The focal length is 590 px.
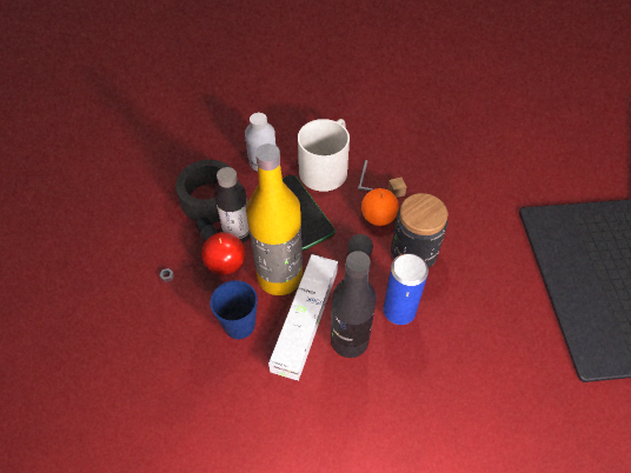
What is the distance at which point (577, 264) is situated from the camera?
3.222 feet

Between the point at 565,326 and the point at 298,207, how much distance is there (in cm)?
46.2

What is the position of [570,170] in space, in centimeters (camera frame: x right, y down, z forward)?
(48.7, -12.7, 111.4)

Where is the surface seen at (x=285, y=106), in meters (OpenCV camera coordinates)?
(-0.061, -0.267, 1.211)

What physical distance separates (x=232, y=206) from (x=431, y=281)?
1.142 ft

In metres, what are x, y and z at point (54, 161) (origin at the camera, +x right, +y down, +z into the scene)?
(-0.491, -0.141, 1.127)

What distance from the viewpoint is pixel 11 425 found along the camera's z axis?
0.852m

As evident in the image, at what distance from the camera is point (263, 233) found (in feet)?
2.698

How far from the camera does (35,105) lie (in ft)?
3.977

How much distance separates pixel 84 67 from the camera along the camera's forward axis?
4.190 ft

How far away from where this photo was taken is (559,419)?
850 millimetres

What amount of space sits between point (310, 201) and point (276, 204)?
0.276 meters

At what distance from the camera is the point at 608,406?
860 millimetres

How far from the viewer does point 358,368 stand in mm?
894

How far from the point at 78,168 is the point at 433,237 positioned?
2.206 feet

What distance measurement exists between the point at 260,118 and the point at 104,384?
49.8 cm

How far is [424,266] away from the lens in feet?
2.750

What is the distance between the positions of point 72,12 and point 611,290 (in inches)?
50.82
